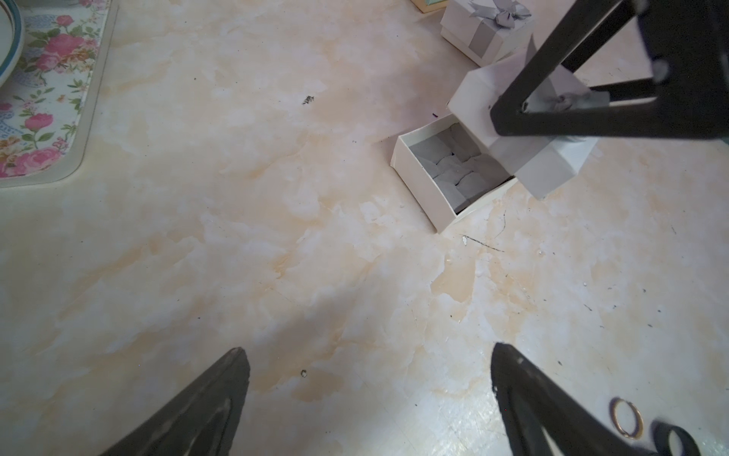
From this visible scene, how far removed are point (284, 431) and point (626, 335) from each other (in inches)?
9.71

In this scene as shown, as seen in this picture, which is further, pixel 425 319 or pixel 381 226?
pixel 381 226

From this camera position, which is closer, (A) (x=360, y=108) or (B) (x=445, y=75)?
(A) (x=360, y=108)

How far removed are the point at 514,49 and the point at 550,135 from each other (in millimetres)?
253

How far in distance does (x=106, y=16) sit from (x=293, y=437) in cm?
35.6

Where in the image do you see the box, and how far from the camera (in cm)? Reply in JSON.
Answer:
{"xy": [417, 196], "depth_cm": 20.7}

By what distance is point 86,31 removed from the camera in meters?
0.221

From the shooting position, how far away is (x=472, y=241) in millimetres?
203

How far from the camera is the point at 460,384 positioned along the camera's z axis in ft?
0.532

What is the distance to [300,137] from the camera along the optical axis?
0.217 metres

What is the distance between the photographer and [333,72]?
0.253m

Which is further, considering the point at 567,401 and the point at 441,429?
the point at 441,429

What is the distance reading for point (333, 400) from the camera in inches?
5.86

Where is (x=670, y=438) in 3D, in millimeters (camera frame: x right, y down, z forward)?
(196, 135, 166)

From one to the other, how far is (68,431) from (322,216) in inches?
6.55

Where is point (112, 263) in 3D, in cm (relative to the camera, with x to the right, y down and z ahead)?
(-15.9, 2.7, 15.9)

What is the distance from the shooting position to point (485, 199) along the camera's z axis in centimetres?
20.0

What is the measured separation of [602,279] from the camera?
207 mm
